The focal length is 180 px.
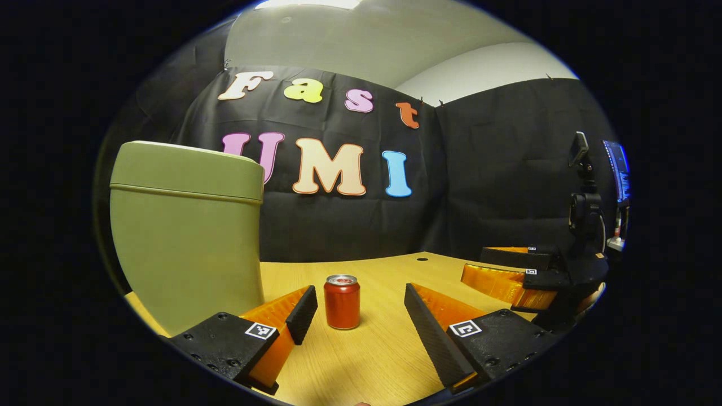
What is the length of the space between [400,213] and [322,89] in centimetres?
91.6

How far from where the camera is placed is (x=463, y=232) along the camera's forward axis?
2.830 feet

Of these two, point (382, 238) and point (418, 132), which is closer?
point (382, 238)

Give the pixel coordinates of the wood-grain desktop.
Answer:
(372,361)

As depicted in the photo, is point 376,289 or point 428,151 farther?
point 428,151

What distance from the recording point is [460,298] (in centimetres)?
34.7

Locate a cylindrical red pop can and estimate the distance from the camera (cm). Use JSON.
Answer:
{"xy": [342, 301], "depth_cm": 25.1}

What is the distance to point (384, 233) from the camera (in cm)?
87.1

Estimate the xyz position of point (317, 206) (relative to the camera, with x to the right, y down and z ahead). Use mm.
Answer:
(-181, -7, 751)

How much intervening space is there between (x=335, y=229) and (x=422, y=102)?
125.2 centimetres

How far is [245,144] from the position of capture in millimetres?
629

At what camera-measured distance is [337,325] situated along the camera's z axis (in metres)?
0.247

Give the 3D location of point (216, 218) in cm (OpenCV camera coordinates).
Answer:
(-13.5, 1.2, 13.1)

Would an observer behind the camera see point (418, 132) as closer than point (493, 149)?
No

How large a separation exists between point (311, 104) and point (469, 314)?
103.2 cm

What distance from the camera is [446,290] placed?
0.412 meters

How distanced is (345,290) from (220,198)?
0.757 feet

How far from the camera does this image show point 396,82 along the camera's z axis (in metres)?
1.886

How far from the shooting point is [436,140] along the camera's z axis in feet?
3.533
